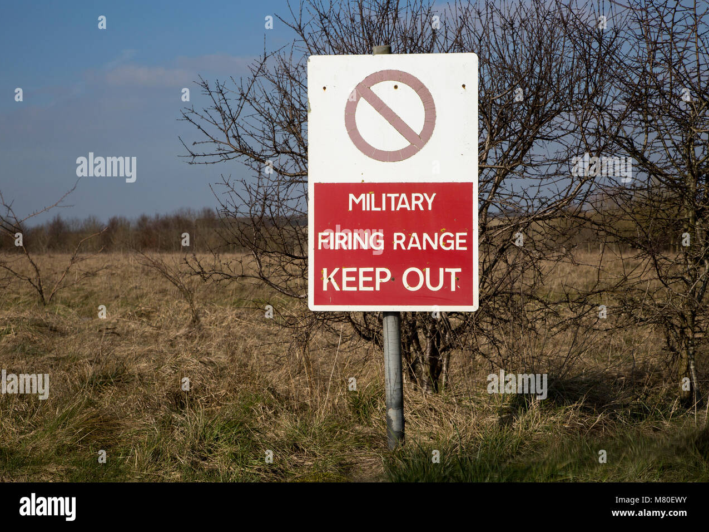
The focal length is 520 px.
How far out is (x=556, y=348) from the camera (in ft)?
19.7

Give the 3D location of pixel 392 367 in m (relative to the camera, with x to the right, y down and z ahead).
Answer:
(0.22, 0.59, 3.03)

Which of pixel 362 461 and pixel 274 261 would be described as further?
pixel 274 261

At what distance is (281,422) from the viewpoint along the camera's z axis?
403 centimetres

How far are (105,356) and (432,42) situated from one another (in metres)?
4.92

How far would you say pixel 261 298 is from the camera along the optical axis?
10.6 meters

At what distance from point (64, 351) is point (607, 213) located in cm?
644

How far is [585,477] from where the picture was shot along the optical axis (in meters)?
3.06

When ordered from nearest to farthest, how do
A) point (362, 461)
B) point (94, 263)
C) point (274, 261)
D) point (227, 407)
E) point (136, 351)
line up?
point (362, 461), point (227, 407), point (274, 261), point (136, 351), point (94, 263)

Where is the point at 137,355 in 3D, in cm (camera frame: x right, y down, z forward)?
(-268, 111, 640)

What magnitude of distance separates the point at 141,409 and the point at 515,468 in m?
3.11

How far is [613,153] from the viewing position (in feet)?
15.3

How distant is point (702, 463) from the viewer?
321 centimetres

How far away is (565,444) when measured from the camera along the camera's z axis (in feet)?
11.3

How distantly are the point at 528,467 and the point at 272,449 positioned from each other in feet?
5.70

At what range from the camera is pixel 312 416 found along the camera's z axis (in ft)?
13.8

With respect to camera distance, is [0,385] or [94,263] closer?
[0,385]

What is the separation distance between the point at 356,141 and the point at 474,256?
35.7 inches

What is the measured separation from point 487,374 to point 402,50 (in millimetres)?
3110

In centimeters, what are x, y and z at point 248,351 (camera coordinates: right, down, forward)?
(-126, 102, 618)

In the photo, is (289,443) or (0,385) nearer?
(289,443)

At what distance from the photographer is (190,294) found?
862 cm

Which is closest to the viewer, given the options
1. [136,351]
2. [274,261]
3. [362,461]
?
[362,461]
